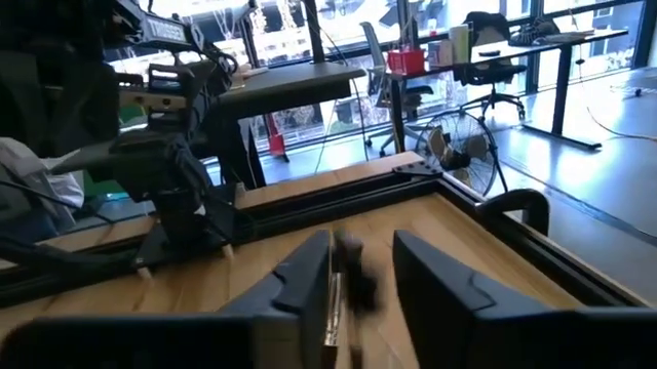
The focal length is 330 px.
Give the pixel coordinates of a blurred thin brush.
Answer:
[349,279]

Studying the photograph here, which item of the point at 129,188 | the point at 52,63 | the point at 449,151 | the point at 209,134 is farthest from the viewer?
the point at 449,151

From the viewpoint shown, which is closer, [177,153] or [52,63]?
[52,63]

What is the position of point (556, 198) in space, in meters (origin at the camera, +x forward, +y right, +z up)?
(1.973, 1.316, -0.079)

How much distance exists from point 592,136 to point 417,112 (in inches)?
55.43

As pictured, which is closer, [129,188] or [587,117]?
[129,188]

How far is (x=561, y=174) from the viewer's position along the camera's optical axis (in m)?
2.216

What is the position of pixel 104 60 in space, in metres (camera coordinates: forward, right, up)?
(0.256, -0.179, 0.096)

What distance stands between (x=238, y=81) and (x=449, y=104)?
9.194 feet

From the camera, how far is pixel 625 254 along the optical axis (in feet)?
4.850

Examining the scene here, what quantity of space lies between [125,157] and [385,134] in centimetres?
302.2

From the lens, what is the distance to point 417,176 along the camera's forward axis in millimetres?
508

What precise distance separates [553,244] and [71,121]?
418mm

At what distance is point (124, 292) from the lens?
391 millimetres

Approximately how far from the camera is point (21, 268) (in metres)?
0.444

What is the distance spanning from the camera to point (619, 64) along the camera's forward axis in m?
3.788

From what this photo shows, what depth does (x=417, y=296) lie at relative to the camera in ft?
0.276

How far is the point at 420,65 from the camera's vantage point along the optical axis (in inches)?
85.00
